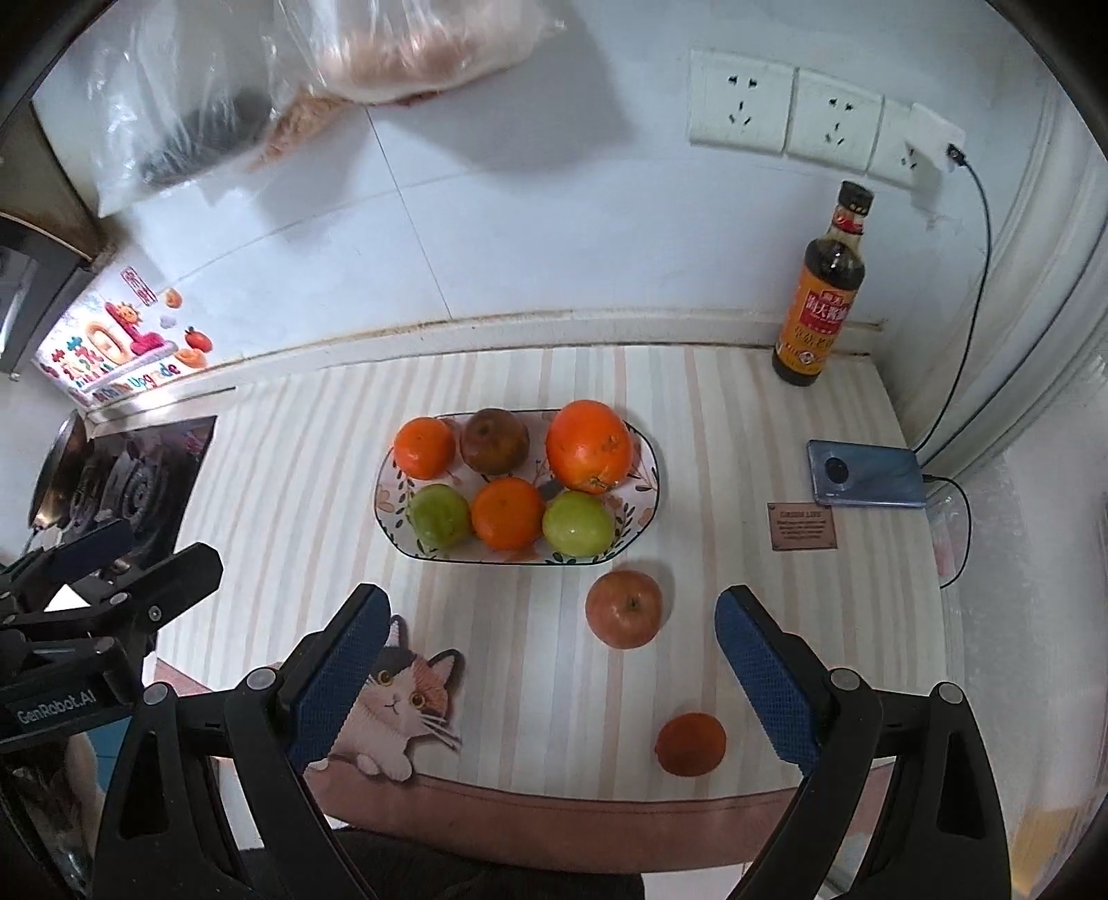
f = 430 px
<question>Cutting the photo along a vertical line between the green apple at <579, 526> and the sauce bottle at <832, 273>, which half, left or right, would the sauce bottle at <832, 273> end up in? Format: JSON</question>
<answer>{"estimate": "right"}</answer>
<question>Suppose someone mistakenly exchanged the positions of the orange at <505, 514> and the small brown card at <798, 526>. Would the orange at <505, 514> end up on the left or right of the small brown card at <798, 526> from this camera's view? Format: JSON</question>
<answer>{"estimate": "right"}</answer>
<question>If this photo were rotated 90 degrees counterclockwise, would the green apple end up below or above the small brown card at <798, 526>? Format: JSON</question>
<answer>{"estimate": "below"}</answer>
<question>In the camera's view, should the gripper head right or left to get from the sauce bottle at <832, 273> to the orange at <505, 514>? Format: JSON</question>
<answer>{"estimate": "left"}</answer>
